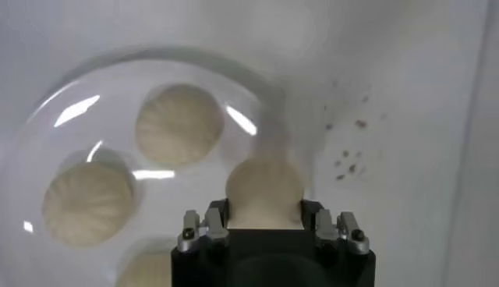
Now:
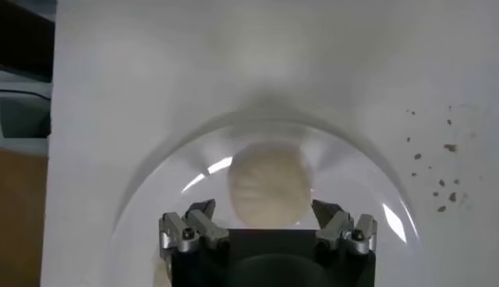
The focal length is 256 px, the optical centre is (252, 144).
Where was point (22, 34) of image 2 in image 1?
out of view
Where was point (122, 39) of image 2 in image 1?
out of view
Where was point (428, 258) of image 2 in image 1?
hidden
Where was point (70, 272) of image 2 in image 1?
out of view
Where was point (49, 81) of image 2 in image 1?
out of view
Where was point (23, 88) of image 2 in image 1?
out of view
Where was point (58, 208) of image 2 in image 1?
out of view
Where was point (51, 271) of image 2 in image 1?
out of view
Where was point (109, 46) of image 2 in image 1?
out of view
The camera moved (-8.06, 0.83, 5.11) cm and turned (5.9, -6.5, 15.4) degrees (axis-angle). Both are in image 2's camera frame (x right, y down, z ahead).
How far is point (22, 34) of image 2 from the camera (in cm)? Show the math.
Match in image 1: out of view, so can't triangulate
Estimated depth ~ 65.3 cm
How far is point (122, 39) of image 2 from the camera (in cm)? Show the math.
Match in image 1: out of view, so can't triangulate
Estimated depth ~ 28.3 cm
